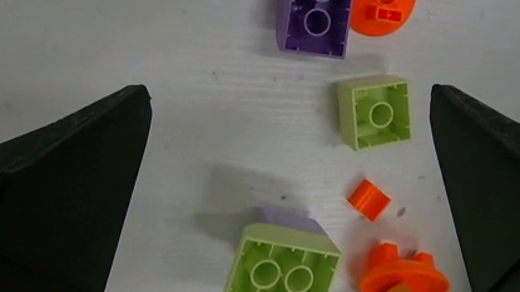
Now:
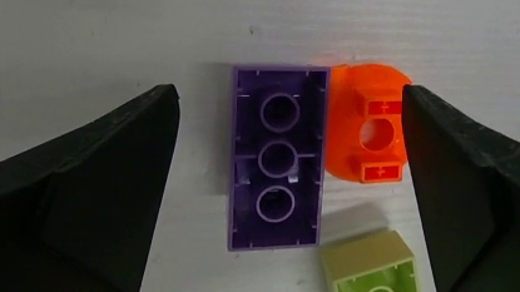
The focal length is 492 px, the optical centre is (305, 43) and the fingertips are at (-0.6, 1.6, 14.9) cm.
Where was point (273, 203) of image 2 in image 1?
[315, 23]
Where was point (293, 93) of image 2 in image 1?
out of view
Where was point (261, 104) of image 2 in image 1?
out of view
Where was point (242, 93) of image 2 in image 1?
out of view
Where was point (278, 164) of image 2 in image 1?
out of view
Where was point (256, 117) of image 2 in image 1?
out of view
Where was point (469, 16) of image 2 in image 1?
out of view
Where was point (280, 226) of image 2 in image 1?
[318, 40]
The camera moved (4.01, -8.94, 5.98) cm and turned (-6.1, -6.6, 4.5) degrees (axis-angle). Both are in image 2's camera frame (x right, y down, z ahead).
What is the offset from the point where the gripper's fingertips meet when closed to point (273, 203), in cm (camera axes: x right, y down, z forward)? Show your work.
Same point in image 1: (315, 23)
Lens distortion: small
Corrected for the turn = (315, 23) rotated by (6.1, 6.6, -4.5) degrees = (369, -33)
Shift in y = -33 - 203 = -236 px
Pixels from centre = -33 - 43 = -76 px
Depth = (focal length * move down - pixels from centre * move ahead) / shift = (492 * (-8.94) - (-76) * 5.98) / (-236) = (-4398.48 - (-454.48)) / (-236) = -3944 / (-236) = 16.7 cm
Right of the camera = (x - centre x) * depth / focal length = (273 - 305) * 16.7 / 492 = -1.1 cm
Down from the camera = (y - centre y) * depth / focal length = (203 - 43) * 16.7 / 492 = 5.4 cm
Offset = (right, down, depth) - fingertips = (-1.1, 5.4, 16.7) - (-0.6, 1.6, 14.9) = (-0.5, 3.8, 1.8) cm
Between the fingers? no
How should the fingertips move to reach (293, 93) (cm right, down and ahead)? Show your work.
Same point in image 1: out of view, so can't triangulate
Estimated depth ~ 16.2 cm
Right of the camera = (x - centre x) * depth / focal length = (293 - 305) * 16.2 / 492 = -0.4 cm
Down from the camera = (y - centre y) * depth / focal length = (93 - 43) * 16.2 / 492 = 1.6 cm
Offset = (right, down, depth) - fingertips = (-0.4, 1.6, 16.2) - (-0.6, 1.6, 14.9) = (0.2, 0.0, 1.3) cm
Between the fingers? maybe
